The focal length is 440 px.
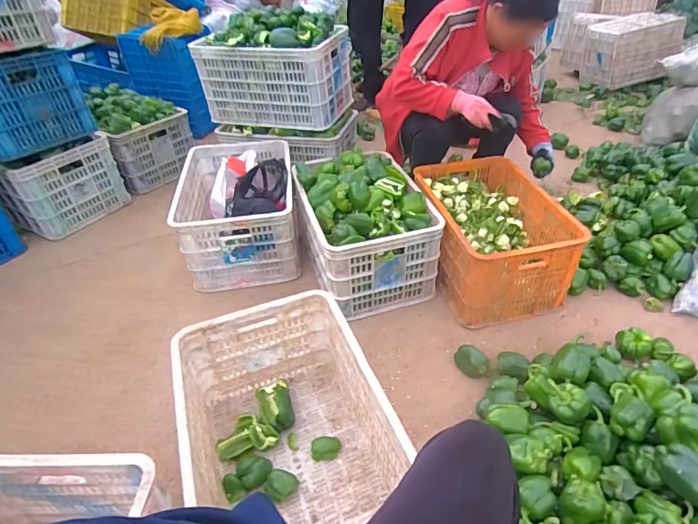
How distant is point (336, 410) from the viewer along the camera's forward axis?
41.45 inches

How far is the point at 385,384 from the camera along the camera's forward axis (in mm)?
1099

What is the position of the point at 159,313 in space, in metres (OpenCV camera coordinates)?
(-0.552, 0.152, 1.327)

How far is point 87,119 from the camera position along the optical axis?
58.01 inches

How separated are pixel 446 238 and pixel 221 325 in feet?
2.160

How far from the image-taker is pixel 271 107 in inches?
59.99

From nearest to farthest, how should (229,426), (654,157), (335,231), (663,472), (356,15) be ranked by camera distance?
(663,472) → (229,426) → (335,231) → (654,157) → (356,15)

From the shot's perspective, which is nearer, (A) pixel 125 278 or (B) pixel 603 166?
(A) pixel 125 278

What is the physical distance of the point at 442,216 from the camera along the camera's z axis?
119.2 cm

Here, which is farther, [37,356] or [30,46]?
[30,46]

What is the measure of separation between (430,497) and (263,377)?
0.638 meters

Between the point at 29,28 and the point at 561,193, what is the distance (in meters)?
1.854

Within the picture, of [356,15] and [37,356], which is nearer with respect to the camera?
[37,356]

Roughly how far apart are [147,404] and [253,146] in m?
0.875

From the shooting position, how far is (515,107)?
4.635ft

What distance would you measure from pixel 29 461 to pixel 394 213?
90.0cm

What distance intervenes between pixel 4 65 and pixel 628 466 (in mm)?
1752

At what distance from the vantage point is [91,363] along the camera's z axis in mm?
1183

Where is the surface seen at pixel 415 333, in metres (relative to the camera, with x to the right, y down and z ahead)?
(0.189, 0.202, 1.221)

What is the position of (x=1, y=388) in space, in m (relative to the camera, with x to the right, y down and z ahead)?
(-0.848, 0.311, 1.140)

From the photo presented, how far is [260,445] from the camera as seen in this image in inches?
38.51

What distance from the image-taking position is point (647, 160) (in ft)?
5.512

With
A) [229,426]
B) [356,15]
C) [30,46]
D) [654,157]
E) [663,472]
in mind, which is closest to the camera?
[663,472]
